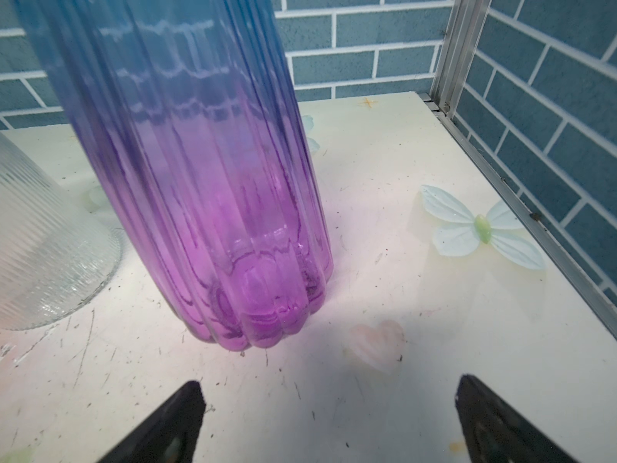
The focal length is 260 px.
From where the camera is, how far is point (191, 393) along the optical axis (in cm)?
8.9

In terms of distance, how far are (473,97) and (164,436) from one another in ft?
1.62

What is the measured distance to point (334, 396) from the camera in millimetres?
154

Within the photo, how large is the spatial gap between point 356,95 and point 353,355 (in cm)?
37.6

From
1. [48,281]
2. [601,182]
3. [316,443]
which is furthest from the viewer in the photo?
[601,182]

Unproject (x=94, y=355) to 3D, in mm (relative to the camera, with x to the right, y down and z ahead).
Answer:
(-141, 77, 179)

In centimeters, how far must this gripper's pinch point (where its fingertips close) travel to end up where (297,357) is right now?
7.9

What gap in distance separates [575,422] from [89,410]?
283mm

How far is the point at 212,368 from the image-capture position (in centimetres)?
16.8

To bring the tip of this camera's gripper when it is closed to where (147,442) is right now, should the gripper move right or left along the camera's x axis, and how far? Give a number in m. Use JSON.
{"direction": "left", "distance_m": 0.047}

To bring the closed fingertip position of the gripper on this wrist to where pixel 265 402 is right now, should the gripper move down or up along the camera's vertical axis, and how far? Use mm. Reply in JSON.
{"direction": "down", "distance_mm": 42}

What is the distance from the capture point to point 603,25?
219 mm

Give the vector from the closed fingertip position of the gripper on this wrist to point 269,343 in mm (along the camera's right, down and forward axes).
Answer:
(-30, 14, 73)

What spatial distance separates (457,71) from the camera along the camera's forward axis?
38.6cm

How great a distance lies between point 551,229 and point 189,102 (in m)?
0.38

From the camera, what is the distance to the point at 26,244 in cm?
17.5

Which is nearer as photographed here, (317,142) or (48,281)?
(48,281)

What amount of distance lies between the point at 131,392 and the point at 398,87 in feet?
1.53

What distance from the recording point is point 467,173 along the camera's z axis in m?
0.28

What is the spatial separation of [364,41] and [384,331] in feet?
1.20

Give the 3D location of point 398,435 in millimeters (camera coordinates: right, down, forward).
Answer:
(51, 106, 140)

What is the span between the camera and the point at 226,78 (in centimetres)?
8.7

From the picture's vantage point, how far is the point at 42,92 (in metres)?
0.39

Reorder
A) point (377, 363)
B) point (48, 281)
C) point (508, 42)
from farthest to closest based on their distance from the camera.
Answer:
point (508, 42), point (48, 281), point (377, 363)

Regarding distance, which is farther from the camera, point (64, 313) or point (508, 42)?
point (508, 42)

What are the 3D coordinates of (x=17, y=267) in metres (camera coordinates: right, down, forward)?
(-0.183, 0.022, 0.175)

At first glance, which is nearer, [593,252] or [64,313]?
[64,313]
